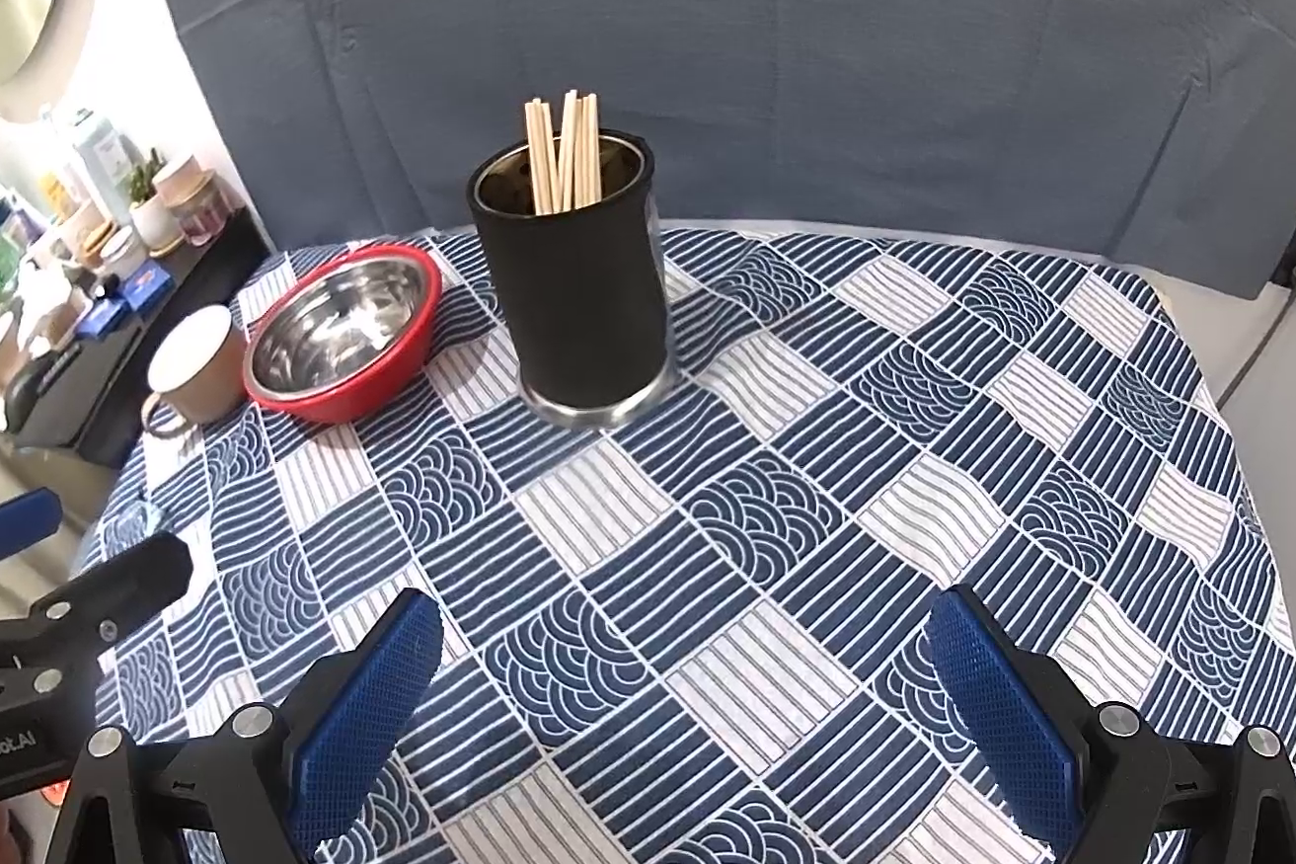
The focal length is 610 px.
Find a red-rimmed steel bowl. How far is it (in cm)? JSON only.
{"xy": [346, 339], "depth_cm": 45.4}
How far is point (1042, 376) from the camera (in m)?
0.409
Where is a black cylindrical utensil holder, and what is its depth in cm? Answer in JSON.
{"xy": [577, 280], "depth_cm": 32.0}
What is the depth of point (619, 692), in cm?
29.5
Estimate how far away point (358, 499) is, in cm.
37.9
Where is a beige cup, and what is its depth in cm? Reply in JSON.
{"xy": [193, 374], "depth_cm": 38.1}
